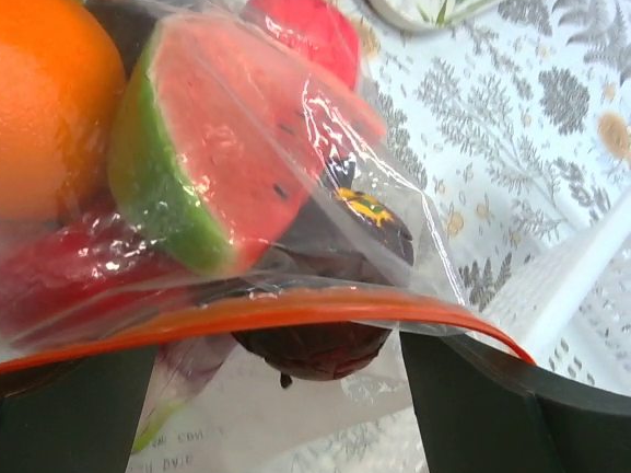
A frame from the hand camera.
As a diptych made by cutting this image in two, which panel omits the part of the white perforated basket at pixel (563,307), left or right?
left

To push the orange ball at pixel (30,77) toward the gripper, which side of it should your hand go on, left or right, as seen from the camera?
left

